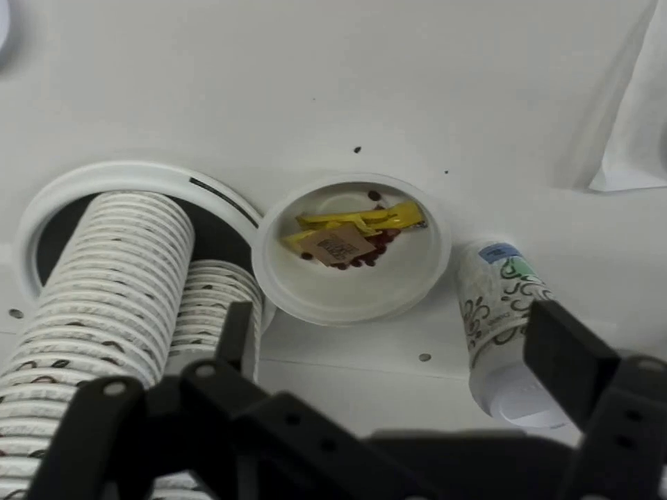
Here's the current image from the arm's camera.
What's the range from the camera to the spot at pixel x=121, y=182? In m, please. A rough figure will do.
~0.37 metres
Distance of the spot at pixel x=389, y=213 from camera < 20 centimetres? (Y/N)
N
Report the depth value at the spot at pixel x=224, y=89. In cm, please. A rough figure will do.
~36 centimetres
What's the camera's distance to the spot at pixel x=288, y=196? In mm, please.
~382 millimetres
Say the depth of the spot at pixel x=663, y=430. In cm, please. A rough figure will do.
~9 centimetres
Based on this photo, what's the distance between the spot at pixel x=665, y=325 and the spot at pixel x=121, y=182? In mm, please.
~544 millimetres
